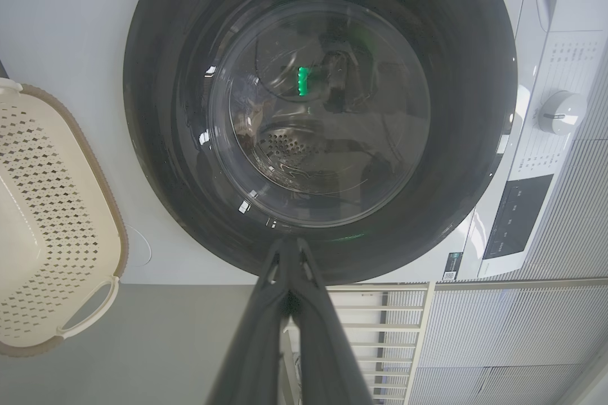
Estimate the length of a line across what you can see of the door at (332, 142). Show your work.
Real size ≈ 46.9 cm
Edges: (133, 142), (498, 142)
Apparent size = 498 - 133 = 365 px
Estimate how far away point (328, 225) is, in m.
0.436
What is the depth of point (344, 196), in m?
0.426
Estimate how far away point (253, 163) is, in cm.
42.8
